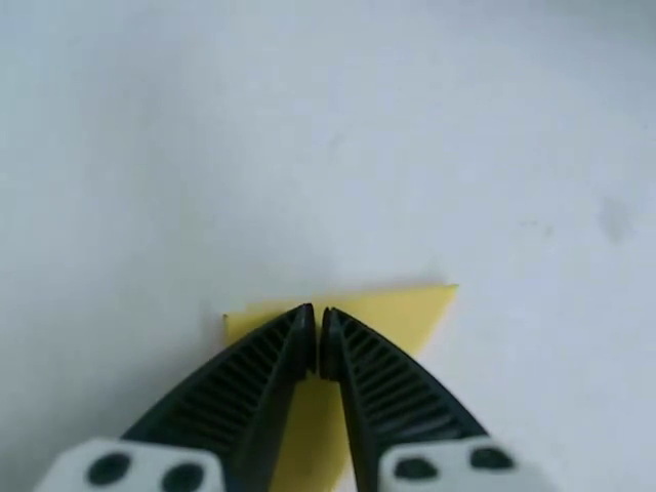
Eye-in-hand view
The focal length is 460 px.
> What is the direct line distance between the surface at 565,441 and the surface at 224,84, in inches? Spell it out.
Seven inches.
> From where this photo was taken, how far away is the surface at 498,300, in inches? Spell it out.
Seven inches.
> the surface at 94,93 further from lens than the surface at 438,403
Yes.
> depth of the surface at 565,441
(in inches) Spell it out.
Six inches.
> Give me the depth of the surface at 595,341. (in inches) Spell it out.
Seven inches.
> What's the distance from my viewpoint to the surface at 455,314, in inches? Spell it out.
Six inches.
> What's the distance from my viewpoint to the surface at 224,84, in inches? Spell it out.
Seven inches.
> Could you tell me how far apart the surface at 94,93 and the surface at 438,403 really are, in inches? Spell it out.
Six inches.
